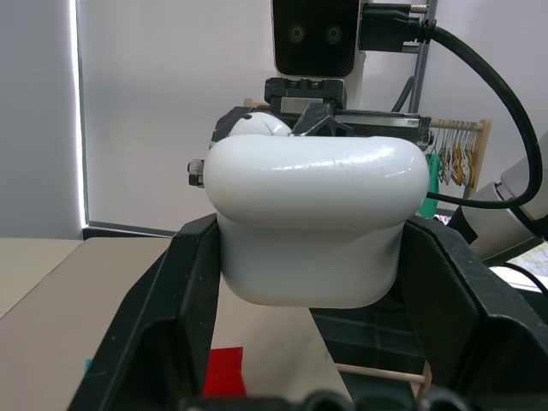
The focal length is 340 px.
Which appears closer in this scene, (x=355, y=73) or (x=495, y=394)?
(x=495, y=394)

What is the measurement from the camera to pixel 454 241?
76 millimetres

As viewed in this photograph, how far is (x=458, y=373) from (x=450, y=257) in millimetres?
23

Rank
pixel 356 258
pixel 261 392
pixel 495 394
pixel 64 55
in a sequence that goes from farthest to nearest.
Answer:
pixel 64 55 → pixel 261 392 → pixel 356 258 → pixel 495 394

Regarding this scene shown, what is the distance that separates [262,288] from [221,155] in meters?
0.04

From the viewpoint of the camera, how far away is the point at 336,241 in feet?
0.28

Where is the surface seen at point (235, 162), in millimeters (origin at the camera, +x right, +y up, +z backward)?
(-9, 10, -76)

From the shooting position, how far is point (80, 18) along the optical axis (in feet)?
3.28

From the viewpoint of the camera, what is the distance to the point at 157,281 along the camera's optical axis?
0.219 ft

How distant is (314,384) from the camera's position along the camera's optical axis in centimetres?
34.0

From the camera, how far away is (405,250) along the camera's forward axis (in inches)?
3.55

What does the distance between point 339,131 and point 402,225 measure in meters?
0.06

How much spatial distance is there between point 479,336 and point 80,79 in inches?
49.07

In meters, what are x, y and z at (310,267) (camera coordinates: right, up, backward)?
(0.010, -0.016, -0.090)

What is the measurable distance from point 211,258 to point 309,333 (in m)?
0.38

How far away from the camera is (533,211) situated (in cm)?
27.4

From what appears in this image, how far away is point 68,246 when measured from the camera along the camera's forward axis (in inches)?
25.61

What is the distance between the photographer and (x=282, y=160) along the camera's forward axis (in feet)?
0.25

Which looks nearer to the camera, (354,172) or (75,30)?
(354,172)

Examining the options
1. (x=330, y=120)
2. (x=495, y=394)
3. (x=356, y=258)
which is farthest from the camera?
(x=330, y=120)

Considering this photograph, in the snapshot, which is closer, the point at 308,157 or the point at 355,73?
the point at 308,157

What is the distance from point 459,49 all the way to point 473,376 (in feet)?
0.45

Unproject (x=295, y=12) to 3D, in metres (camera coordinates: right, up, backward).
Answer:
(0.010, 0.093, -0.160)
